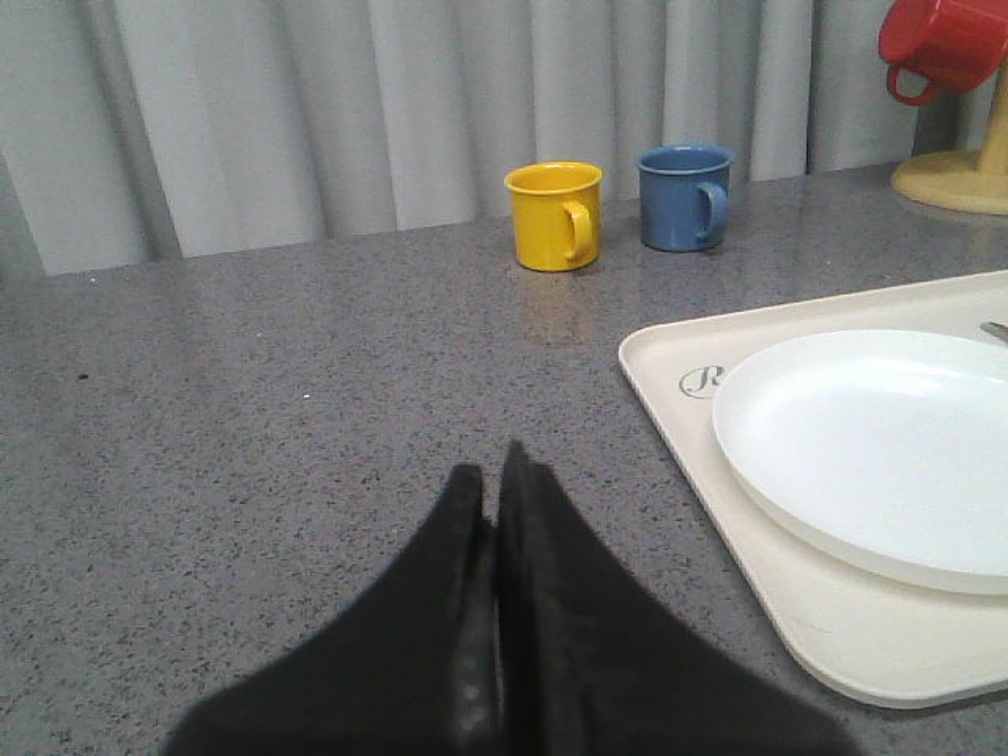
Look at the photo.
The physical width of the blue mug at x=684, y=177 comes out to 71 mm.
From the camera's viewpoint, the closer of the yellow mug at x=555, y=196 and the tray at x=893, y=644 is the tray.
